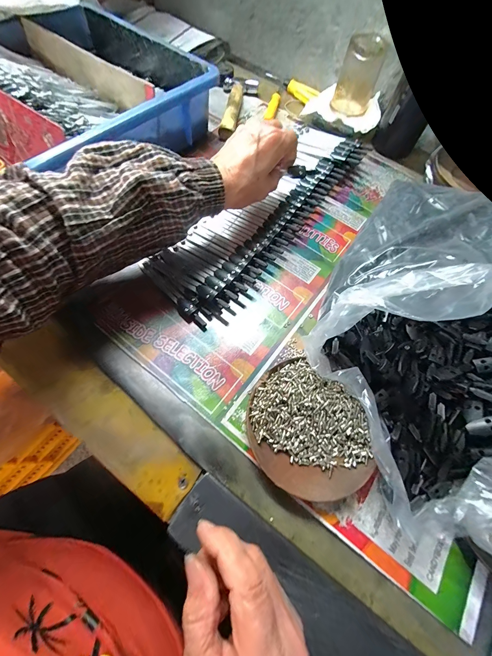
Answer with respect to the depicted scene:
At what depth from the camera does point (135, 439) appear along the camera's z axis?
0.223m

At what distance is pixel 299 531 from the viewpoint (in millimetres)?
208

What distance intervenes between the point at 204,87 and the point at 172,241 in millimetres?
242

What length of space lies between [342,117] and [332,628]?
1.916ft

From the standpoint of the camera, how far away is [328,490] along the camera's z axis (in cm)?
20.9

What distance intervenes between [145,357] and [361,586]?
0.836 ft

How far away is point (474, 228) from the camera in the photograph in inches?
9.64

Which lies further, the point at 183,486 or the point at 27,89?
the point at 27,89

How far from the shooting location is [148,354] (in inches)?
10.07

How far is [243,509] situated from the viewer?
0.669 feet

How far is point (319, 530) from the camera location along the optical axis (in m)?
0.210

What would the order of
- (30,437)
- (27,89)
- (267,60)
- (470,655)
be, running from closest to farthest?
(470,655)
(27,89)
(267,60)
(30,437)

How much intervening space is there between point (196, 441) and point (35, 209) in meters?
0.211

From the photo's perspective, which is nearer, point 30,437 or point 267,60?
point 267,60

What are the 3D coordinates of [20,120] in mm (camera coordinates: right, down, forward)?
(-255, -234, 295)

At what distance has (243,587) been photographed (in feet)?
0.449

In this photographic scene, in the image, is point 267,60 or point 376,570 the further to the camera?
point 267,60

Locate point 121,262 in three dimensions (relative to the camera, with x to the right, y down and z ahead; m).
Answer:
(-0.117, -0.061, 0.245)

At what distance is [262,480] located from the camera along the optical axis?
221mm

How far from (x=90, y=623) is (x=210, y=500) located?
136 millimetres

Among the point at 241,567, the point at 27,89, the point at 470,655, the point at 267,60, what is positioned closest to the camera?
the point at 241,567

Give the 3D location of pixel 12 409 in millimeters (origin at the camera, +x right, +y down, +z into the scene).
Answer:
(-444, 155, 495)

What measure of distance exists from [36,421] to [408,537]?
2.164ft
